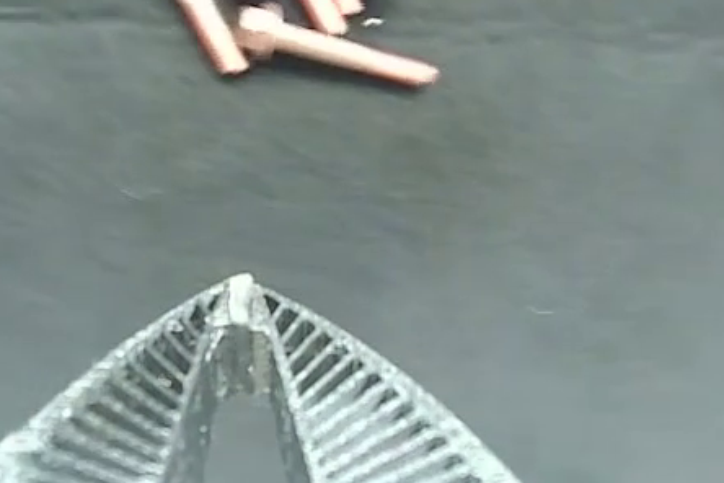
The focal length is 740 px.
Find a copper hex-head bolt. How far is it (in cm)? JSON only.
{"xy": [264, 33], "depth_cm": 25.6}
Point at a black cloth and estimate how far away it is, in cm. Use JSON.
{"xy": [586, 235], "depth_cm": 29.5}
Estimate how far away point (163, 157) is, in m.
0.257
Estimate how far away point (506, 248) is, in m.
0.286
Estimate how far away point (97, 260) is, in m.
0.250
